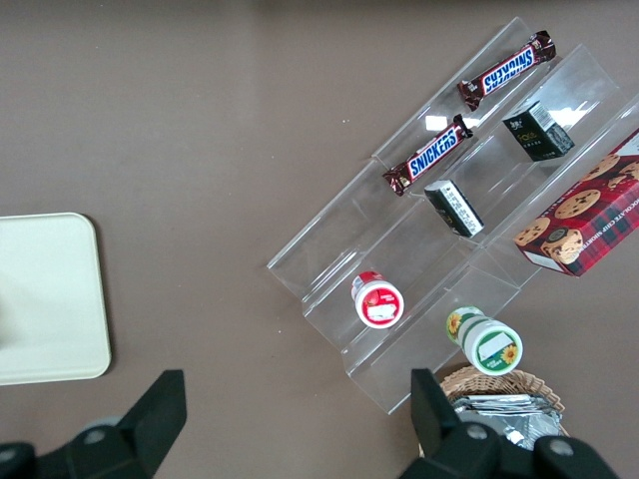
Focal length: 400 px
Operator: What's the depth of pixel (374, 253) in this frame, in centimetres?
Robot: Close to 59.4 cm.
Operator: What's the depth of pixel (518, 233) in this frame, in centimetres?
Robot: Close to 47.1 cm.
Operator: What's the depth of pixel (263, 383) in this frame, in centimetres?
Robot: Close to 62.3 cm.
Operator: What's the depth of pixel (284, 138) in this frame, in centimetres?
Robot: Close to 58.2 cm.
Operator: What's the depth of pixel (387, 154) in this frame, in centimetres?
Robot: Close to 58.6 cm.
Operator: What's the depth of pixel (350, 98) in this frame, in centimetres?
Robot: Close to 58.1 cm.
